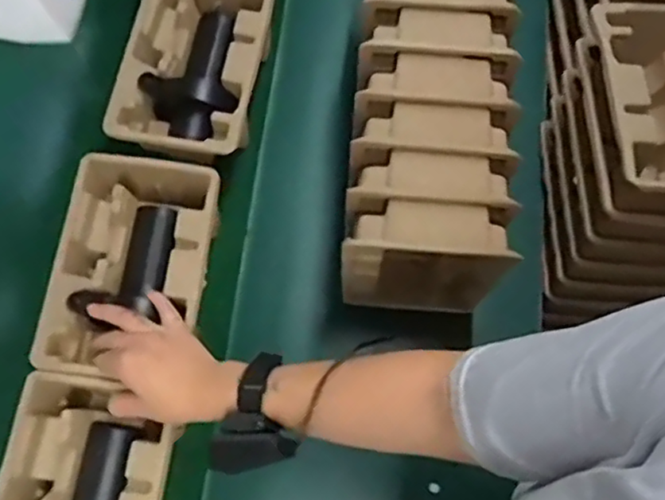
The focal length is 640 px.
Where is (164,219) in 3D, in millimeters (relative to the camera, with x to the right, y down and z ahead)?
(-176, -32, 665)

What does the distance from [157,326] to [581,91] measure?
48.7cm

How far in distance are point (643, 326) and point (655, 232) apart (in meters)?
0.334

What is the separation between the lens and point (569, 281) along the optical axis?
68.3 cm

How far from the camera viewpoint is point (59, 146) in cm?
87.9

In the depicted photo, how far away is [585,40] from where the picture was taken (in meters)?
0.665

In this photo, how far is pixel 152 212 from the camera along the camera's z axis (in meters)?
0.671

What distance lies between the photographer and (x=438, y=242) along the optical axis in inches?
20.16

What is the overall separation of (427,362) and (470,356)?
0.045 meters

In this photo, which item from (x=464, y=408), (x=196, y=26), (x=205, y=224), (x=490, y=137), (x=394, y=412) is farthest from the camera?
(x=196, y=26)

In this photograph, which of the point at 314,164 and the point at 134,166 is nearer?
the point at 134,166

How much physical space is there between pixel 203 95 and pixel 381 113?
229mm

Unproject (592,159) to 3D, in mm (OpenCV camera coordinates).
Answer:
(251, -87, 614)

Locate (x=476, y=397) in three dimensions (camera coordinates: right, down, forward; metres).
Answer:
(0.089, 0.092, 0.396)

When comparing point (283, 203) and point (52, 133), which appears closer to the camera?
point (283, 203)

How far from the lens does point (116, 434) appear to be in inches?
24.21

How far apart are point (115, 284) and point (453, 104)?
0.382 m

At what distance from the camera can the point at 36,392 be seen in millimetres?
600

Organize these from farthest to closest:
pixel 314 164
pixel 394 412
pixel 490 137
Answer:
pixel 314 164, pixel 490 137, pixel 394 412

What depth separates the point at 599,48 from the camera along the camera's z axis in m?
0.615

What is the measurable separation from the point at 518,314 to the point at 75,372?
568 millimetres

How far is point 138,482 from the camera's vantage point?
1.882ft
